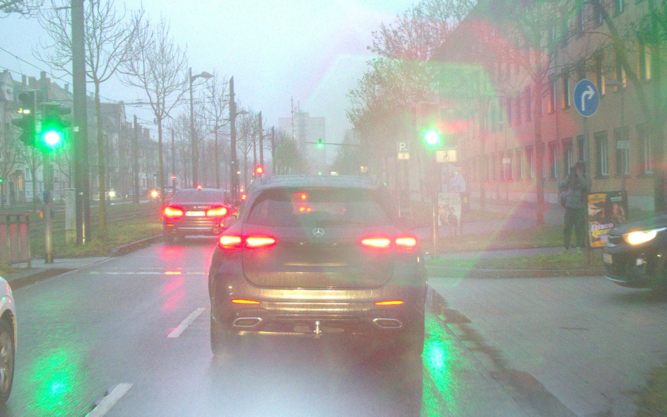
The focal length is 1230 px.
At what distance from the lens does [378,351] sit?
9.64m

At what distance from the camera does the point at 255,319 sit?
379 inches

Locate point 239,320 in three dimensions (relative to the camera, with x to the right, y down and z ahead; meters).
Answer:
(-0.73, 0.87, 9.62)

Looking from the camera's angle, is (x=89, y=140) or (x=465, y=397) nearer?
(x=465, y=397)

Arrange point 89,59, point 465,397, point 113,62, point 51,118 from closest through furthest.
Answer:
1. point 465,397
2. point 51,118
3. point 89,59
4. point 113,62

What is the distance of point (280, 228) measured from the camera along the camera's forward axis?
9701 mm

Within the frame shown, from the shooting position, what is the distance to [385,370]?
9.70 m

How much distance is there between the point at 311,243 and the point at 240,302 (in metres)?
0.73

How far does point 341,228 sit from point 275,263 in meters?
0.60

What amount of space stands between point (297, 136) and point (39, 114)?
51.7 ft

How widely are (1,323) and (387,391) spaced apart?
10.1ft

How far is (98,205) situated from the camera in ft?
93.2

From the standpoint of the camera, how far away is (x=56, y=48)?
110 ft

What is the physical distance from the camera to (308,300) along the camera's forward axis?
9.65 m

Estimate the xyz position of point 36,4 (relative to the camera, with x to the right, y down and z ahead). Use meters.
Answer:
(-5.02, -3.43, 20.78)

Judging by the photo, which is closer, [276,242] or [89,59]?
[276,242]

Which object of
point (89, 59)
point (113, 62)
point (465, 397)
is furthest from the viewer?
point (113, 62)

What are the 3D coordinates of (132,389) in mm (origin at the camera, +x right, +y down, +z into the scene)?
(-1520, 1358, 9278)

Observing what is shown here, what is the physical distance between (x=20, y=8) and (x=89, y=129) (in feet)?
23.7

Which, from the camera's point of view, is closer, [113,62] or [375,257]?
[375,257]

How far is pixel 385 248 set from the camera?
32.0ft

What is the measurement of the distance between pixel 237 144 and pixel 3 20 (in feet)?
44.6

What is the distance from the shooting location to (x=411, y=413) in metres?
9.62
